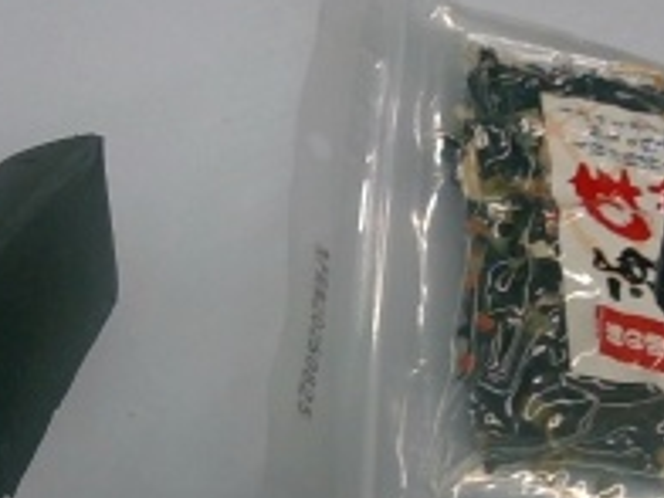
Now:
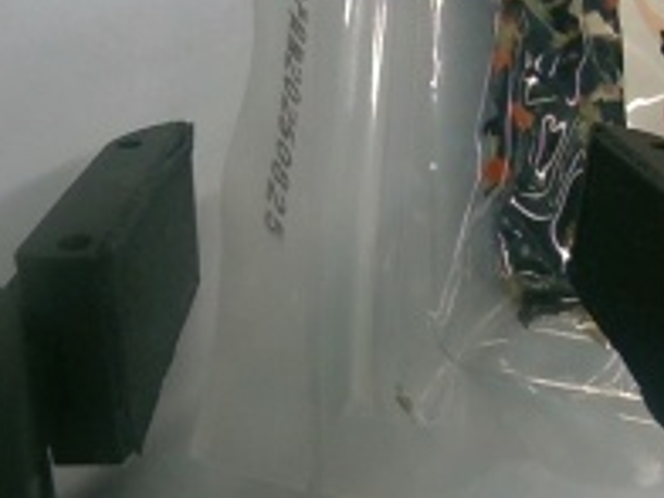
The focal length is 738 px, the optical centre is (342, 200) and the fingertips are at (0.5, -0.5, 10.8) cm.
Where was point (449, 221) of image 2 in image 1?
[431, 400]
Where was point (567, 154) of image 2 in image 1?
[521, 343]
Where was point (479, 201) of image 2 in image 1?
[453, 385]
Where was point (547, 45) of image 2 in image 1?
[505, 268]
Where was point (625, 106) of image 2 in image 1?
[564, 308]
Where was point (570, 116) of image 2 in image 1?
[522, 317]
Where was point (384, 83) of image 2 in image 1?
[383, 311]
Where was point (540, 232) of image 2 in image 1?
[501, 403]
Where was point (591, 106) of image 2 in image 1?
[536, 311]
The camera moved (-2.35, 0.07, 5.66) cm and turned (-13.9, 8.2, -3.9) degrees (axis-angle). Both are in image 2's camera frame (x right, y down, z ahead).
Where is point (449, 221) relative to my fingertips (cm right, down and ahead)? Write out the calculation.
In image 1: (431, 400)
Lens distortion: small
Corrected for the turn = (431, 400) rotated by (13.9, -8.2, 3.9) degrees = (316, 217)
Disparity in x = 316 − 449 = -133 px
Pixels from centre = 316 − 342 = -26 px
Depth = (focal length × move right − pixels from centre × move ahead) ÷ disparity = (738 × (-2.35) − (-26) × 5.66) ÷ (-133) = (-1734.3 − (-147.16)) ÷ (-133) = -1587.14 ÷ (-133) = 11.9 cm
Right of the camera = (x − centre x) × depth ÷ focal length = (449 − 342) × 11.9 ÷ 738 = 1.7 cm
Down from the camera = (y − centre y) × depth ÷ focal length = (221 − 200) × 11.9 ÷ 738 = 0.3 cm
From the fingertips = (right, down, depth) − fingertips = (1.7, 0.3, 11.9) − (0.5, -0.5, 10.8) = (1.2, 0.8, 1.1) cm
Between the fingers? maybe
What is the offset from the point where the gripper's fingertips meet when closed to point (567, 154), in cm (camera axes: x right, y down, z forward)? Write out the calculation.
In image 1: (521, 343)
Lens distortion: small
Corrected for the turn = (521, 343) rotated by (13.9, -8.2, 3.9) degrees = (406, 169)
Disparity in x = 406 − 567 = -161 px
Pixels from centre = 406 − 342 = 64 px
Depth = (focal length × move right − pixels from centre × move ahead) ÷ disparity = (738 × (-2.35) − 64 × 5.66) ÷ (-161) = (-1734.3 − 362.24) ÷ (-161) = -2096.54 ÷ (-161) = 13.0 cm
Right of the camera = (x − centre x) × depth ÷ focal length = (567 − 342) × 13.0 ÷ 738 = 4.0 cm
Down from the camera = (y − centre y) × depth ÷ focal length = (154 − 200) × 13.0 ÷ 738 = -0.8 cm
From the fingertips = (right, down, depth) − fingertips = (4.0, -0.8, 13.0) − (0.5, -0.5, 10.8) = (3.5, -0.3, 2.2) cm
Between the fingers? no
